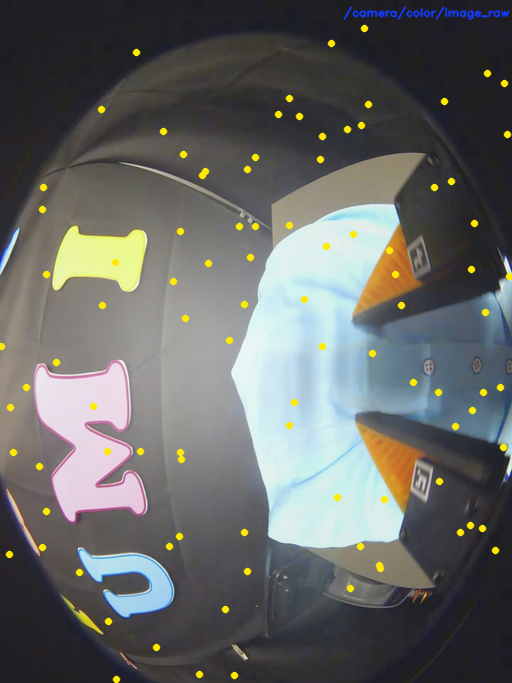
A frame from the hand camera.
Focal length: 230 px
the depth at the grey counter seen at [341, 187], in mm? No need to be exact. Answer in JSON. {"result_mm": 164}
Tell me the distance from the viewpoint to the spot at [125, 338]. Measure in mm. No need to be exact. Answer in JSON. {"result_mm": 414}
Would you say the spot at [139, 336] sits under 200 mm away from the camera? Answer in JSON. {"result": false}
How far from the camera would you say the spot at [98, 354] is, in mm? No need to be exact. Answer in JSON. {"result_mm": 368}
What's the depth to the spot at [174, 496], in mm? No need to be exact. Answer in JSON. {"result_mm": 425}
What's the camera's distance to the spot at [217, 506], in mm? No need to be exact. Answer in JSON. {"result_mm": 492}
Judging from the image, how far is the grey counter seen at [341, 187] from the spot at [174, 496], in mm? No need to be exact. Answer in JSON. {"result_mm": 643}
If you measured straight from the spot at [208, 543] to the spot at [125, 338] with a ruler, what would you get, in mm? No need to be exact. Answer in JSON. {"result_mm": 579}
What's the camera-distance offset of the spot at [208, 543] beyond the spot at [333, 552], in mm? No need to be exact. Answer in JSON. {"result_mm": 303}
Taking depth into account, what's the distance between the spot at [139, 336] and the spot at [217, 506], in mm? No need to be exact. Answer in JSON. {"result_mm": 473}
